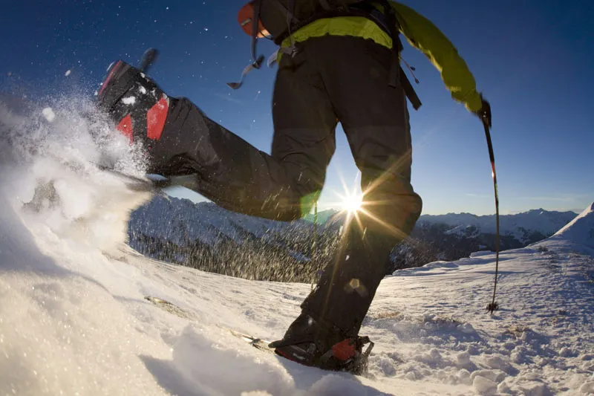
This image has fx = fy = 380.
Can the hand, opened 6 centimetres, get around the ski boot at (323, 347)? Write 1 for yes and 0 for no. 0
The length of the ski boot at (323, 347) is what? It measures roughly 28.4 centimetres.
